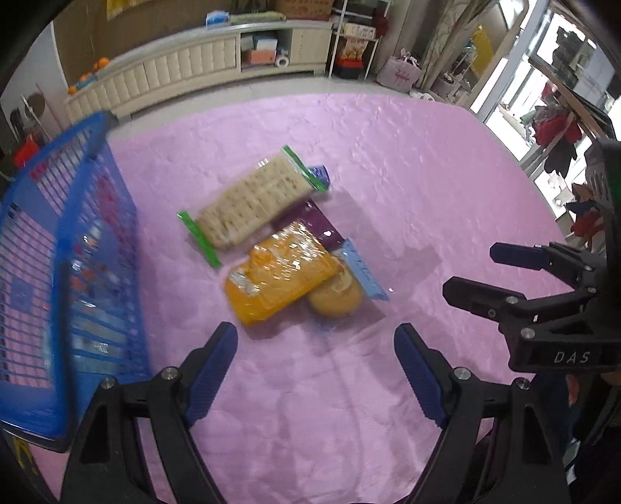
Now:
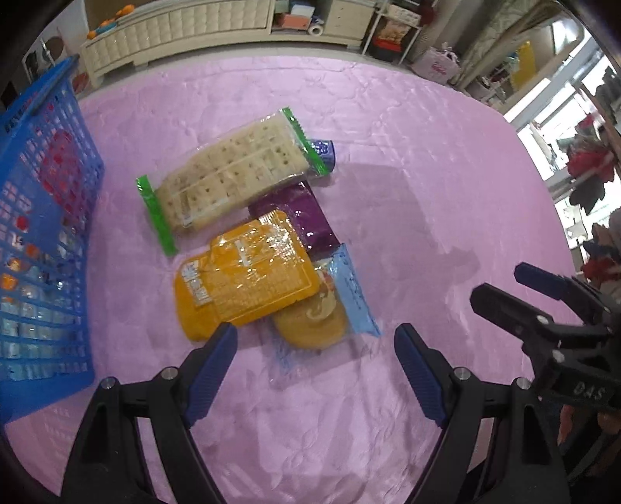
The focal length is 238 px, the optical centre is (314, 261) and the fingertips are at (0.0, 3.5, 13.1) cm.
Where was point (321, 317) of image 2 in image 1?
[343, 289]
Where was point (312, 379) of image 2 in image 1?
[344, 343]
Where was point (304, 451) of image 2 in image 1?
[349, 409]
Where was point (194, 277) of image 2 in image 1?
[242, 279]
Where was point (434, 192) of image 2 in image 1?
[412, 192]
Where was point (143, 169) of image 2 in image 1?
[176, 206]
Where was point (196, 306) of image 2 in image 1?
[249, 299]
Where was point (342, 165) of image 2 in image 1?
[335, 183]
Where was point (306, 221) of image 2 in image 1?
[318, 227]
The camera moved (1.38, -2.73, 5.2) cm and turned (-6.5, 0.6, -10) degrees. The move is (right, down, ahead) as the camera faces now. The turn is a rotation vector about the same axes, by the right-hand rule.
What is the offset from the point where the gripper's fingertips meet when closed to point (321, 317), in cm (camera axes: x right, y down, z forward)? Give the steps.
Match in image 1: (343, 289)
Lens distortion: small
With the camera's turn undone = (343, 289) rotated by (6.5, -0.6, 10) degrees = (337, 266)
Disparity in y = 266 - 317 = -51 px
Pixels from centre = 266 - 261 = 5 px
Depth = (focal length * move down - pixels from centre * move ahead) / disparity = (238 * (-2.73) - 5 * 5.2) / (-51) = (-649.74 - 26) / (-51) = -675.74 / (-51) = 13.2 cm
Right of the camera = (x - centre x) * depth / focal length = (321 - 314) * 13.2 / 238 = 0.4 cm
Down from the camera = (y - centre y) * depth / focal length = (317 - 261) * 13.2 / 238 = 3.1 cm
From the fingertips = (right, down, depth) - fingertips = (0.4, 3.1, 13.2) - (0.0, 3.5, 13.1) = (0.4, -0.4, 0.1) cm
Between the fingers? yes
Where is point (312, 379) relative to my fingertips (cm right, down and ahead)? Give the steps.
Match in image 1: (344, 343)
Lens distortion: too large to triangulate
Depth by eye ≈ 14.2 cm
Right of the camera ≈ -0.2 cm
Down from the camera ≈ 7.7 cm
From the fingertips = (right, down, depth) - fingertips = (-0.2, 7.7, 14.2) - (0.0, 3.5, 13.1) = (-0.2, 4.2, 1.1) cm
Between the fingers? no
